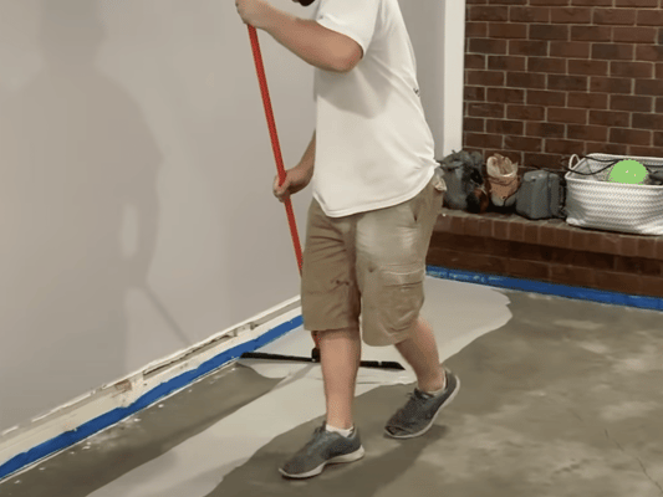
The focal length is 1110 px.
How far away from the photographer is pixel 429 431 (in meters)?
3.07

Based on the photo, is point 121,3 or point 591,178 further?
point 591,178

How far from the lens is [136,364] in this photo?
10.8 feet

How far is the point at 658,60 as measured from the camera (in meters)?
4.47

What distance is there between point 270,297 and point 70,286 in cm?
99

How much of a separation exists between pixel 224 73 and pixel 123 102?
47 cm

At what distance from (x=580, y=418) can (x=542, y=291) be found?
4.44ft

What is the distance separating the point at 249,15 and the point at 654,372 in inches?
71.5

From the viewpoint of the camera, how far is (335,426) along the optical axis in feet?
9.29

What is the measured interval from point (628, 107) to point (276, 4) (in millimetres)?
1659

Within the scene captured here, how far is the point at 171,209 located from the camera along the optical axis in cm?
334

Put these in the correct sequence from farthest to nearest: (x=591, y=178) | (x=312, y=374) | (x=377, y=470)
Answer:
(x=591, y=178), (x=312, y=374), (x=377, y=470)

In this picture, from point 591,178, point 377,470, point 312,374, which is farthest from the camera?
point 591,178

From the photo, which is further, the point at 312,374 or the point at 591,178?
the point at 591,178

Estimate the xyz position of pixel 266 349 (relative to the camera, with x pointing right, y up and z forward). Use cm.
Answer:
(-22, -35, 381)

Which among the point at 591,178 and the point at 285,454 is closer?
the point at 285,454

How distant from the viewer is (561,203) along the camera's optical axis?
452 cm

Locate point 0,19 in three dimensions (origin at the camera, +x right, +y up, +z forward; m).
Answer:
(-0.79, 0.55, 2.72)

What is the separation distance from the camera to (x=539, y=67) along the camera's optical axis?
4756mm

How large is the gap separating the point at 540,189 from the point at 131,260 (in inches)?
74.5

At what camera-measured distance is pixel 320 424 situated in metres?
3.03

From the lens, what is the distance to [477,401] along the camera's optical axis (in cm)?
328

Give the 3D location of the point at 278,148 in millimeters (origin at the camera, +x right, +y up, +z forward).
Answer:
(-138, 260, 2901)
